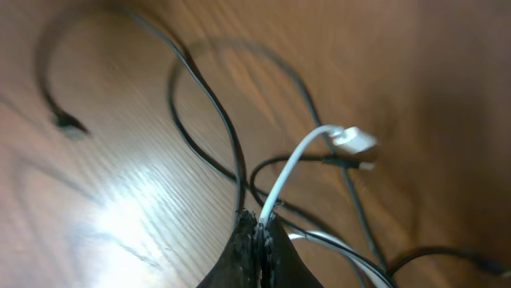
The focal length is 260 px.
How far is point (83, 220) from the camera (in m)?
0.260
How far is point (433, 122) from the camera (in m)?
0.252
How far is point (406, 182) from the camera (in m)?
0.249
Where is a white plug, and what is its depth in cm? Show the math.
Location: (352, 139)
Endpoints: (336, 145), (369, 134)
Size in pixels = sqrt((369 - 336)^2 + (145 - 134)^2) = 35 px
Actual size ≈ 3.4 cm
Distance = focal length * actual size / size in pixels = 260 * 3.4 / 35 = 25.3 cm
